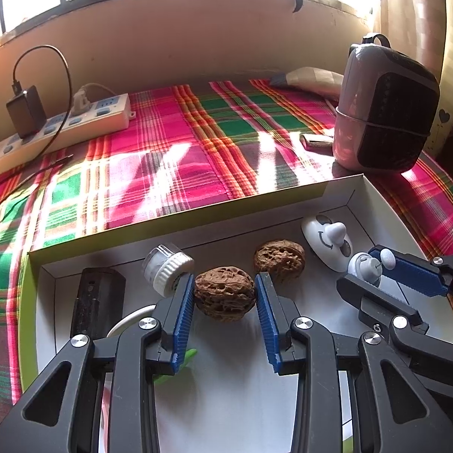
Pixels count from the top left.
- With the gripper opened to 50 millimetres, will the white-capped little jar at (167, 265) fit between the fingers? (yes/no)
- yes
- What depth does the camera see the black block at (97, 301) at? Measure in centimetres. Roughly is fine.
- I'd estimate 10 centimetres.
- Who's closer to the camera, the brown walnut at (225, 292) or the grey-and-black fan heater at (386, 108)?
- The brown walnut, it seems.
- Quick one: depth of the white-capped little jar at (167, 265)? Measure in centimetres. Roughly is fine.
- Estimated at 11 centimetres.
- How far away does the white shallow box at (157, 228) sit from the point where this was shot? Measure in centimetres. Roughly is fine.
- It's roughly 13 centimetres from the lens.
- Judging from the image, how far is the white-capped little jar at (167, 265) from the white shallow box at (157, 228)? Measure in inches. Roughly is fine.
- Around 1 inch.
